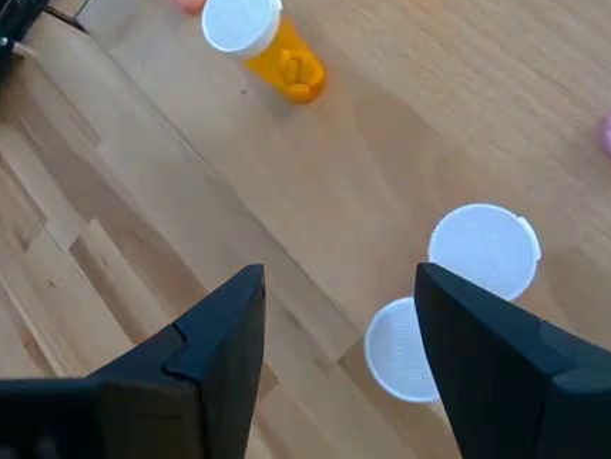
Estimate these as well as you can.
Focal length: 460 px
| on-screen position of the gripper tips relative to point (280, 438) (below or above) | above |
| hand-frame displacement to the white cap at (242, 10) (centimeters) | left: 3.0; up: 6.2; forward: 6.5 |
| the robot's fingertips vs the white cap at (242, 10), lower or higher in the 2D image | lower |
